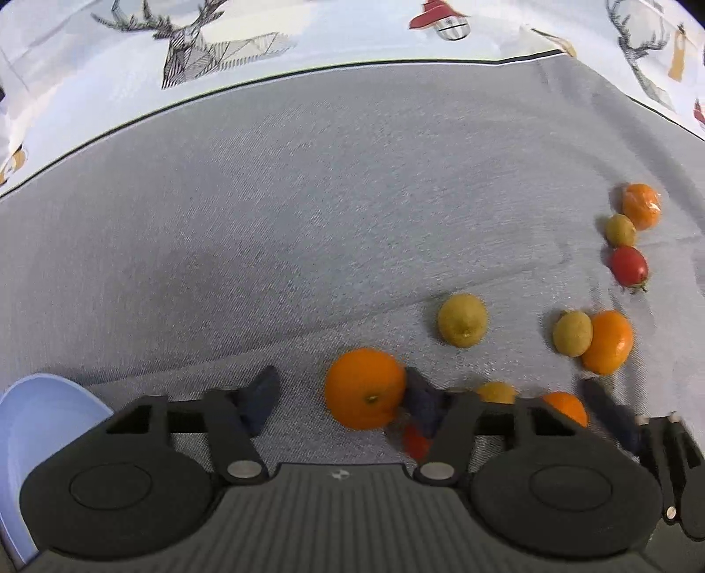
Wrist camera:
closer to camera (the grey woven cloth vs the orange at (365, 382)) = orange
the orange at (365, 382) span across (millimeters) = 33
